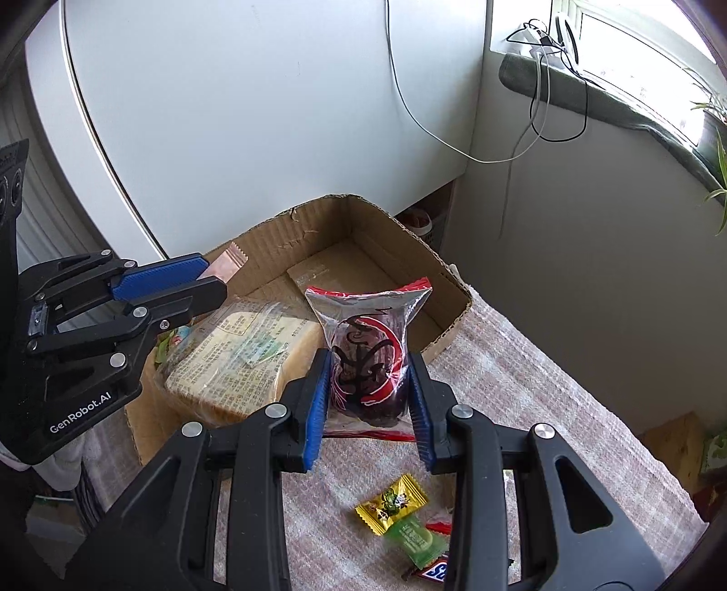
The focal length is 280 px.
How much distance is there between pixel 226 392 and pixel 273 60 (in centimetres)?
28.8

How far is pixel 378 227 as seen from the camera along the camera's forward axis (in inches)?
9.75

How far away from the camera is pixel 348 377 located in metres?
0.093

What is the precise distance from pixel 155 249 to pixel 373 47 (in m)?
0.343

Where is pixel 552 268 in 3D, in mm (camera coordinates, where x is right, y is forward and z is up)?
(426, 534, 42)

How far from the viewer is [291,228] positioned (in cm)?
25.5

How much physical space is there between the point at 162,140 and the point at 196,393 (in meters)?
0.215

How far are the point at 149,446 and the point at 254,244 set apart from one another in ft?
0.637

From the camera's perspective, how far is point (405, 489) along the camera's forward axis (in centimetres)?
15.6

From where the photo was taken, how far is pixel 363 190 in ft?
1.363

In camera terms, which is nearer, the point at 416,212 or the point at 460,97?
the point at 460,97

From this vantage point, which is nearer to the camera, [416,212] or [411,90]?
[411,90]

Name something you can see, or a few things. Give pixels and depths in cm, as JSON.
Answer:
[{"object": "red-printed snack bag", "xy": [366, 346], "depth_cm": 9.6}]

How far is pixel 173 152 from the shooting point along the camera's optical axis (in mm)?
192

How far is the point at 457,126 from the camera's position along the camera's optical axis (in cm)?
47.0

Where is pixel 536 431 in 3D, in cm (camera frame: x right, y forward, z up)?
(5.0, 6.3, -4.2)

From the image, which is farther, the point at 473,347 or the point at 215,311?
the point at 473,347

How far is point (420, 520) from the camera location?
0.141 metres
